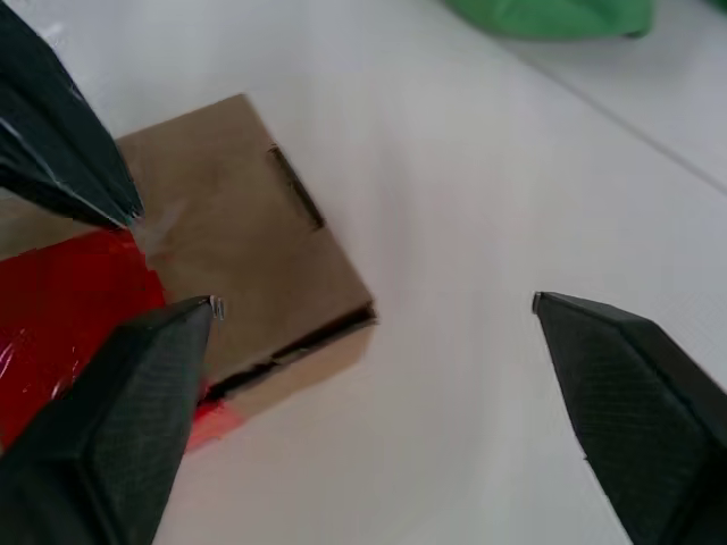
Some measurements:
Estimate the true distance between pixel (103, 232) and the box near (227, 215). Report lengths in centimeters. Leave out the unit. 3.4
How far back from the lens is the box near (227, 215)? Report lengths in centimeters. Leave out the unit. 13.4
So how far away from us is pixel (557, 40) in this picture? Report lengths in centimeters. Leave out the unit. 26.6
What's the camera's distance to pixel (131, 215)? Report lengths in centimeters. Leave out the unit. 11.1
Measure pixel (667, 412) to pixel (670, 397), straight line. Report lengths in centimeters. Leave out the unit. 0.2
What's the range from the camera to pixel (667, 412)? Report lengths in centimeters. Leave out the unit. 6.1
Pick the farther one: pixel (411, 161) or pixel (670, 397). pixel (411, 161)
